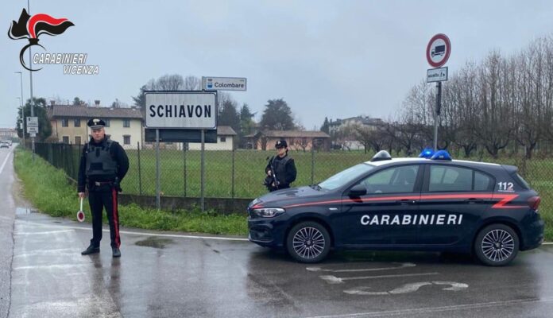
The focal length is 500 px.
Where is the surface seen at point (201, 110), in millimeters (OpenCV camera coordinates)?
(-1628, -1042, 10938)

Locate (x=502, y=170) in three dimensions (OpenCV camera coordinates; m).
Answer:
(3.34, 0.17, 7.45)

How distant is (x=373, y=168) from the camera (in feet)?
24.3

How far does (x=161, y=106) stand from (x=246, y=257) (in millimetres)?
4723

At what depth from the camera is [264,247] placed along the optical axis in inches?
315

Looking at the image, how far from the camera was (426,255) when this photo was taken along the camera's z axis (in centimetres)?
794

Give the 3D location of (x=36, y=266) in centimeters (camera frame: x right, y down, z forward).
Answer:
(-326, 146, 686)

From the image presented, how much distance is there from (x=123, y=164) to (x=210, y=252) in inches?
74.6

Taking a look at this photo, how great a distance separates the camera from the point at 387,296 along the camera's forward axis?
5797 millimetres

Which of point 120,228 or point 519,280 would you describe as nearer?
point 519,280

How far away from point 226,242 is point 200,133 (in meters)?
3.30

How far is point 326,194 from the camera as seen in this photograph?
7.24 metres

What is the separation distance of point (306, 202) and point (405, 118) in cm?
3933

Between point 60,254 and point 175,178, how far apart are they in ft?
34.6

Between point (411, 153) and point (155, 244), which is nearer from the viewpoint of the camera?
point (155, 244)

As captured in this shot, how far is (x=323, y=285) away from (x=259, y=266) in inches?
47.1

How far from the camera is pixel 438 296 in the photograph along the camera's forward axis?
5828 millimetres

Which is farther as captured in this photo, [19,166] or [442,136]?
[442,136]

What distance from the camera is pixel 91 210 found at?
777cm

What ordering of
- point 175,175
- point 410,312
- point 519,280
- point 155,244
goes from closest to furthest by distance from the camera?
1. point 410,312
2. point 519,280
3. point 155,244
4. point 175,175

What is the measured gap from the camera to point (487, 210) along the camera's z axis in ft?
23.6

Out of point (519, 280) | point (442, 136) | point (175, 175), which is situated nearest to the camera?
point (519, 280)

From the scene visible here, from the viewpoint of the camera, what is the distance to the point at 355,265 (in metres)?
7.19
